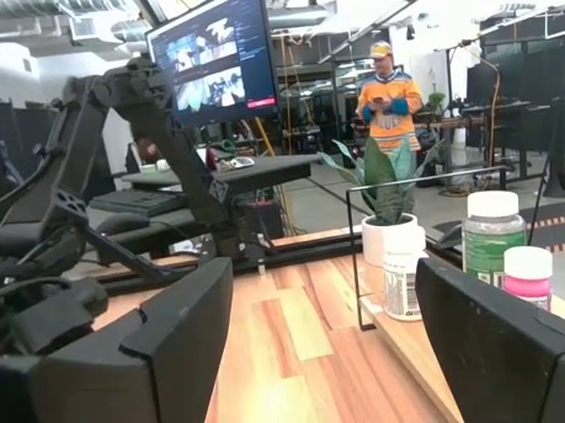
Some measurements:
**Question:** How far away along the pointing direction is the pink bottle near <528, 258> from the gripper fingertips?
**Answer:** 21.5 cm

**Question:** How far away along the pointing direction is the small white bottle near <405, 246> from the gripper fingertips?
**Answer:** 26.8 cm

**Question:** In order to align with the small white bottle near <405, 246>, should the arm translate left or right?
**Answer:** Right

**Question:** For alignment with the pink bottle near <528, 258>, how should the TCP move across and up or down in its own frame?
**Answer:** Right: 19.9 cm, down: 11.3 cm

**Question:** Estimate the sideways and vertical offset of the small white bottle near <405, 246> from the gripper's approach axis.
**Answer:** Right: 10.5 cm, down: 12.7 cm

